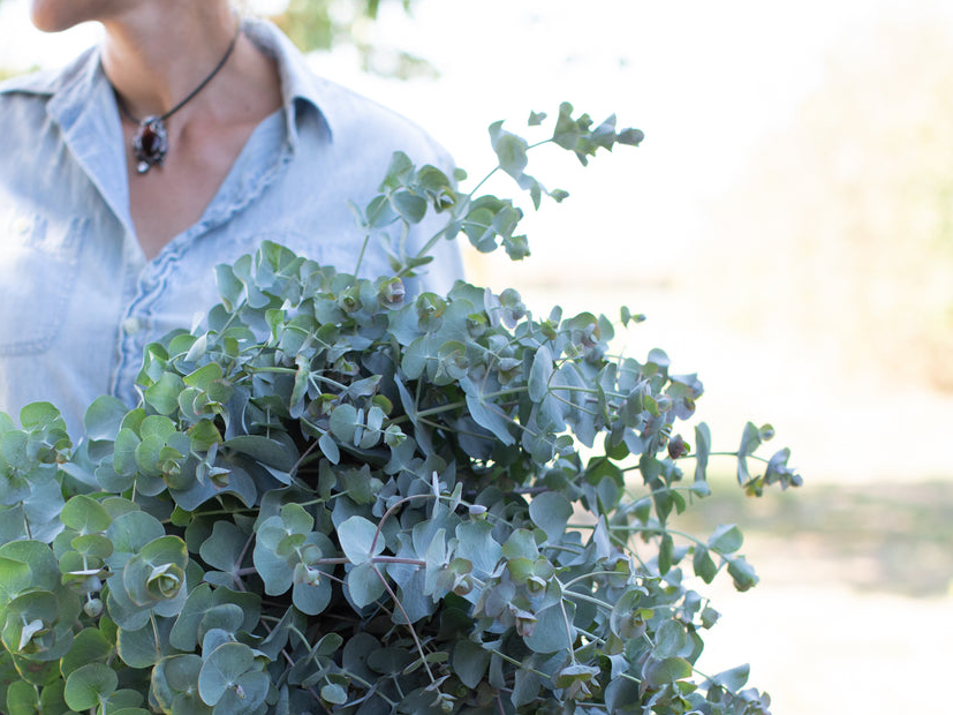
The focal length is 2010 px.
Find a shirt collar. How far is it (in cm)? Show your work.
Position in the image: (263, 35)
Endpoints: (1, 87), (333, 84)
Size in the image = sqrt((333 - 1)**2 + (87 - 84)**2) = 332 px
Physical size ~ 27.8 cm
Depth = focal length * physical size / size in the image = 2010 * 27.8 / 332 = 168.3 cm
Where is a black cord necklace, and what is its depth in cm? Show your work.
Position in the image: (156, 126)
Endpoints: (134, 159), (239, 27)
Size in the image = sqrt((239 - 134)**2 + (159 - 27)**2) = 169 px
Physical size ~ 14.0 cm
Depth = focal length * physical size / size in the image = 2010 * 14.0 / 169 = 166.5 cm
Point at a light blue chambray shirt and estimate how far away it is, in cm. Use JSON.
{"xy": [83, 258], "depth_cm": 162.5}
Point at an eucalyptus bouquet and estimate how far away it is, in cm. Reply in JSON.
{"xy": [370, 608], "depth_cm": 130.9}
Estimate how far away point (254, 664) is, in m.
1.236
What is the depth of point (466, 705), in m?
1.324
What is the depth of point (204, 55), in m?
1.672
